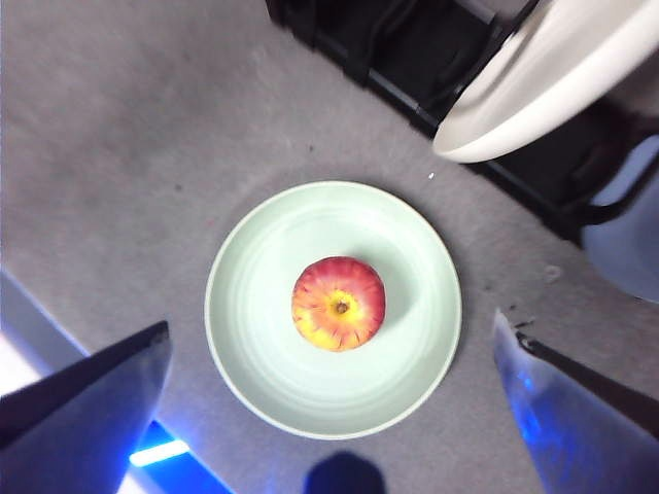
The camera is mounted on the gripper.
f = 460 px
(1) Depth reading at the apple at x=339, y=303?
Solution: 326 mm.
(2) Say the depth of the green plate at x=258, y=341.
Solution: 379 mm.
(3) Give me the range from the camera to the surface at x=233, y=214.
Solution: 406 mm.
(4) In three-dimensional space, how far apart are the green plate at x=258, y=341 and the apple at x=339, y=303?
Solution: 93 mm.
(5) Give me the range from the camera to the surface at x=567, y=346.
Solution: 373 mm.
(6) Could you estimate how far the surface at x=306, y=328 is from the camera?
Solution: 322 mm.
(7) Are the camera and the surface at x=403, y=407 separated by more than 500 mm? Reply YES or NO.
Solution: NO.
